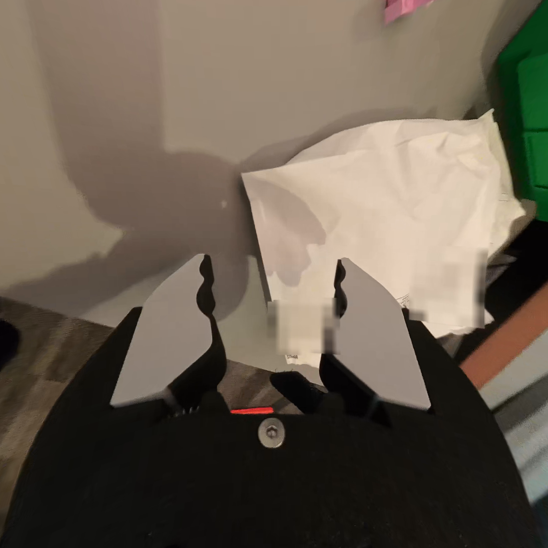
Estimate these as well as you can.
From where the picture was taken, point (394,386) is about 62 millimetres away.
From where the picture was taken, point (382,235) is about 166 millimetres away.
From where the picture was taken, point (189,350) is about 71 millimetres away.
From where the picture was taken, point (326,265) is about 169 millimetres away.
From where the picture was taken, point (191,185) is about 147 millimetres away.
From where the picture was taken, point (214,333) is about 78 millimetres away.
